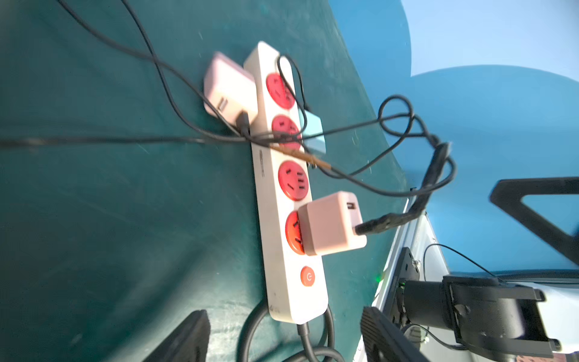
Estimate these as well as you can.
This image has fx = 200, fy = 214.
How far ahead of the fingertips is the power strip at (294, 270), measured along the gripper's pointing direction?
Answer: 0.059m.
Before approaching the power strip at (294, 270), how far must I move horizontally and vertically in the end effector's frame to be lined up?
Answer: Right by 0.007m; down by 0.040m.
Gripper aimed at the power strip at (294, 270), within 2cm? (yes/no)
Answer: No.
